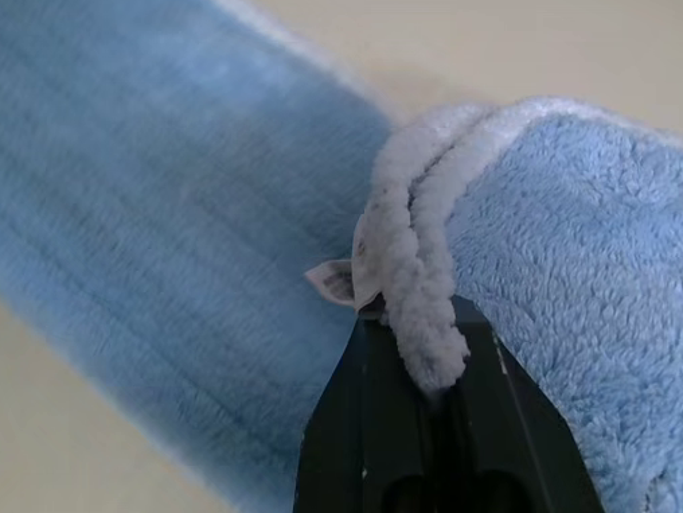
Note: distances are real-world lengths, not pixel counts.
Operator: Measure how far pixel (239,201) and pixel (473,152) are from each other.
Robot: approximately 68 millimeters
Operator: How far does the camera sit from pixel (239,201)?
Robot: approximately 143 millimeters
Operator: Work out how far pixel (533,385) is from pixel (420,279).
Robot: approximately 20 millimeters
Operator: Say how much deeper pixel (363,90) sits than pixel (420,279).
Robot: approximately 99 millimeters
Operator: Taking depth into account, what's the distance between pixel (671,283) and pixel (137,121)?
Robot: approximately 139 millimeters
